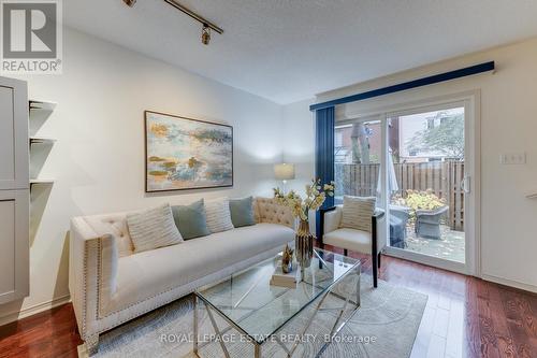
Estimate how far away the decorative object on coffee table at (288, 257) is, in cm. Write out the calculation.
Edges: (287, 245), (287, 273)
True span ≈ 22.7 cm
Apparent span = 273 - 245 = 28 px
Focal length ≈ 240 px
Distance from the camera = focal length · true span / apparent span = 240 · 22.7 / 28 = 194.6 cm
